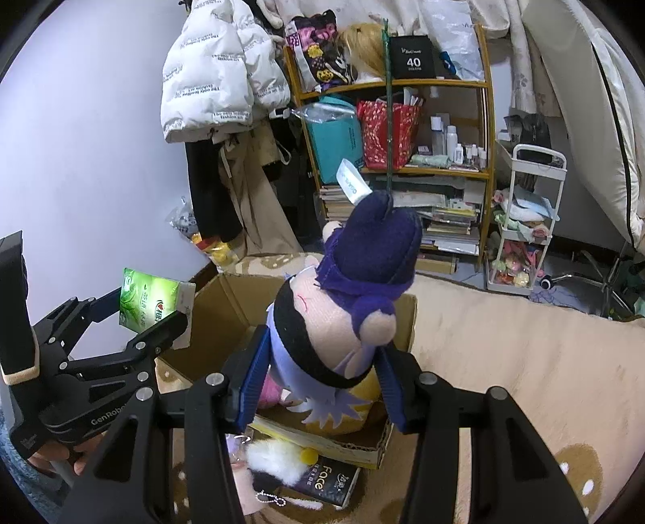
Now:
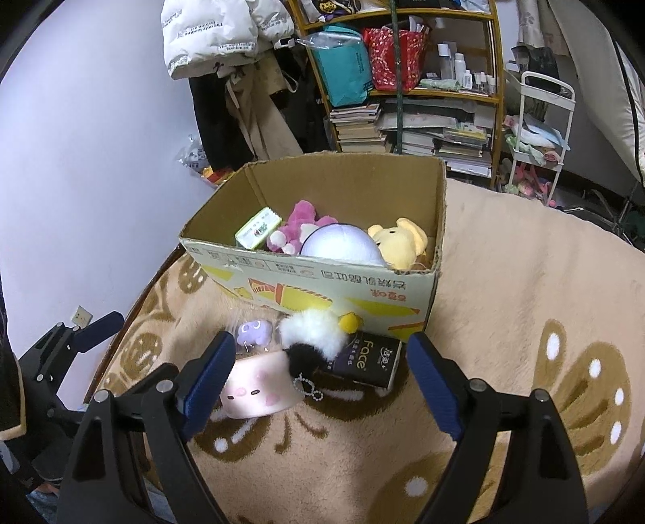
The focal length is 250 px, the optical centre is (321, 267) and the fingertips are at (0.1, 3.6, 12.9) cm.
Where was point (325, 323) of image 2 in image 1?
[287, 457]
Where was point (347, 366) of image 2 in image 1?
[306, 485]
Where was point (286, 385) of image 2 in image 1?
[250, 497]
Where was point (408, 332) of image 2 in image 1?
[363, 466]
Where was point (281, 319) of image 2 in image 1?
[249, 437]
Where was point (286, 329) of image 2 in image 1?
[251, 455]
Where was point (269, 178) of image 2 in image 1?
[245, 291]
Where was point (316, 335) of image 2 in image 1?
[278, 468]
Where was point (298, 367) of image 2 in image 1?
[261, 485]
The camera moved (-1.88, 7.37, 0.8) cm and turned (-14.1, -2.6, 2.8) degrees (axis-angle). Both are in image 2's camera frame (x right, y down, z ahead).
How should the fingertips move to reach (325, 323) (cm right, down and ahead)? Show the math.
Match in image 1: (287, 457)
Lens distortion: too large to triangulate
Estimated depth ≈ 19.7 cm
Right of the camera = (x − centre x) × depth ÷ focal length = (325 − 321) × 19.7 ÷ 250 = 0.3 cm
Down from the camera = (y − centre y) × depth ÷ focal length = (323 − 267) × 19.7 ÷ 250 = 4.4 cm
Offset = (right, down, depth) − fingertips = (0.3, 4.4, 19.7) − (0.1, 3.6, 12.9) = (0.2, 0.8, 6.8) cm
Between the fingers? no
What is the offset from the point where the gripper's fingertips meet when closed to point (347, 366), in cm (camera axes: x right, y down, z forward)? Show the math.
Match in image 1: (306, 485)
Lens distortion: too large to triangulate
Estimated depth ≈ 20.4 cm
Right of the camera ≈ 2.3 cm
Down from the camera ≈ 8.6 cm
Offset = (right, down, depth) − fingertips = (2.3, 8.6, 20.4) − (0.1, 3.6, 12.9) = (2.2, 5.0, 7.5) cm
Between the fingers? no
